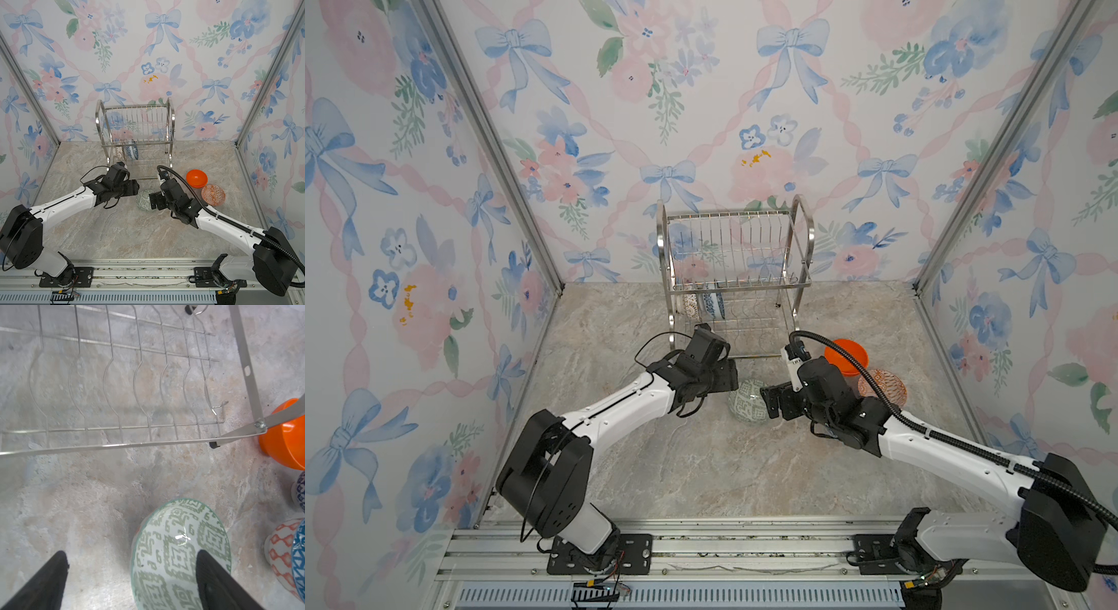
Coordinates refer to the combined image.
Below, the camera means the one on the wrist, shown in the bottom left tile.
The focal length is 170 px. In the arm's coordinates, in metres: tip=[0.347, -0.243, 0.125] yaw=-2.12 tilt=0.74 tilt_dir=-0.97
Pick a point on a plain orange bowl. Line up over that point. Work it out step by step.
Plain orange bowl: at (296, 439)
Going straight down, the gripper lands at: (98, 525)
Error right in the image ≈ 0.343 m
Error up in the image ≈ 0.124 m
Image right, in the arm's axes = (cos(yaw), sin(yaw)) = (cos(-2.12), sin(-2.12)) = (-0.522, -0.853)
Image up, in the arm's axes = (-sin(yaw), cos(yaw)) = (0.853, -0.522)
Move = error right × image right + error up × image up = 0.343 × (-0.522, -0.853) + 0.124 × (0.853, -0.522) = (-0.073, -0.357) m
New position = tip + move = (0.347, -0.243) + (-0.073, -0.357) = (0.274, -0.600) m
Distance to move = √((-0.073)² + (-0.357)²) = 0.364 m
Lined up before moving (within 0.02 m)? 0.364 ≥ 0.02, so no
